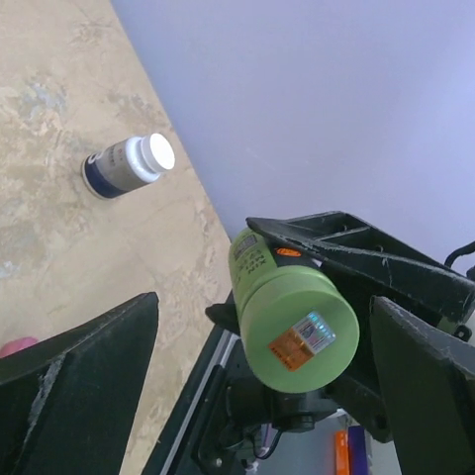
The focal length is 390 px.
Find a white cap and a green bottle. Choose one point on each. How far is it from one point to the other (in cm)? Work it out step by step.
White cap: pixel (156, 150), depth: about 38.8 cm
Green bottle: pixel (298, 324), depth: about 15.9 cm
Offset across the image: about 18.3 cm
Depth offset = 38.8 - 15.9 = 22.9 cm
Total distance = sqrt(offset across the image^2 + depth offset^2) = sqrt(18.3^2 + 22.9^2) = 29.3 cm
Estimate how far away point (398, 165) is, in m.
0.631
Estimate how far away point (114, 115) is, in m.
0.477
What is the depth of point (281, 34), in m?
0.570
